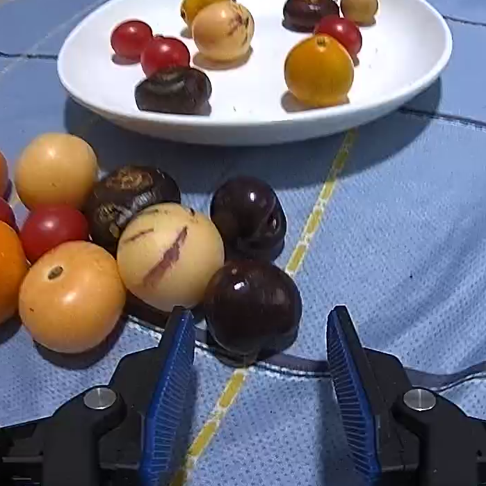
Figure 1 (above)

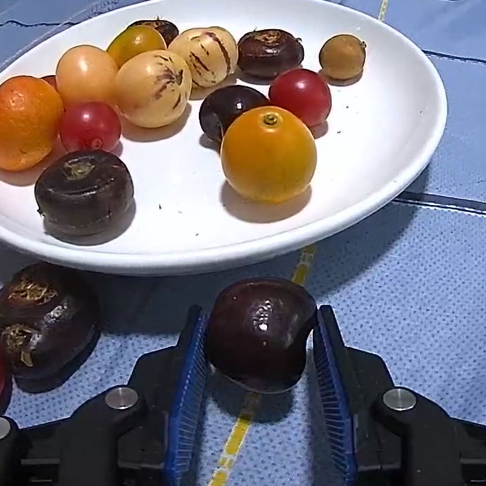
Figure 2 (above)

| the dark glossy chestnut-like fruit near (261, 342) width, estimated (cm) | 2.8 |
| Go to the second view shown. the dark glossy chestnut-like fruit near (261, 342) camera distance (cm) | 10.7 |
